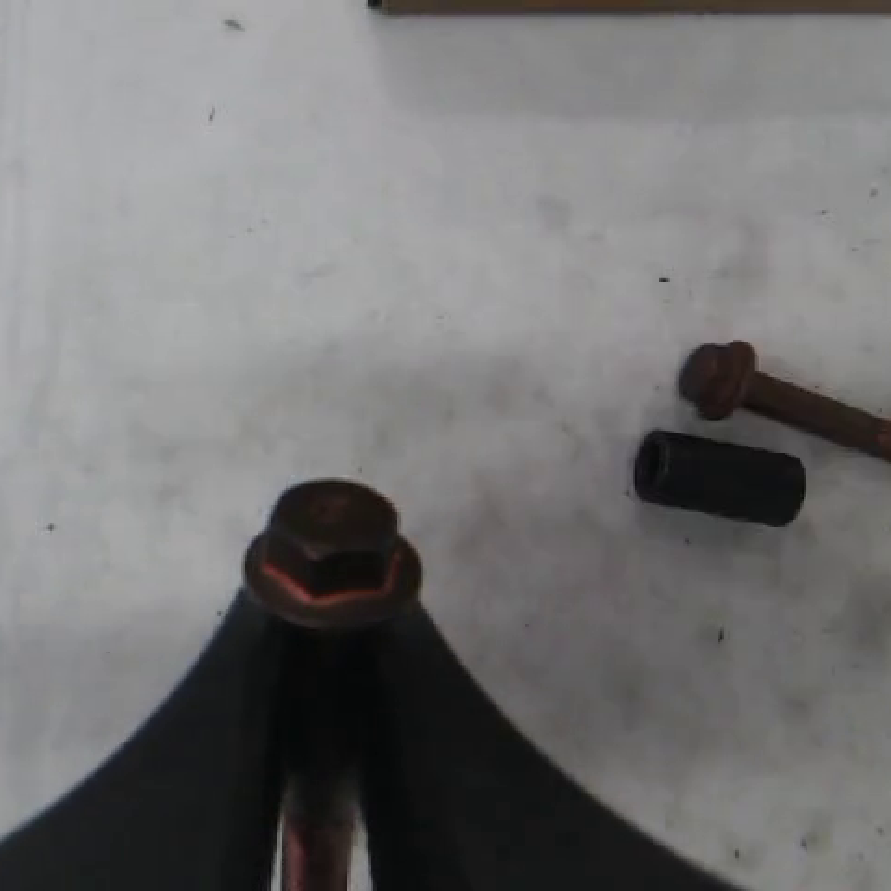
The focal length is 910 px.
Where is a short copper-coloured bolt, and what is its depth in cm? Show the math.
Position in the image: (331, 565)
Endpoints: (247, 553), (414, 553)
Size in the image = 414 - 247 = 167 px
Physical size ~ 1.9 cm
Distance from the camera = focal length * physical size / size in the image = 910 * 1.9 / 167 = 10.4 cm
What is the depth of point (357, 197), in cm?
23.3
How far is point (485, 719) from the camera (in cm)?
8.4
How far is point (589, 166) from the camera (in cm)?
23.8
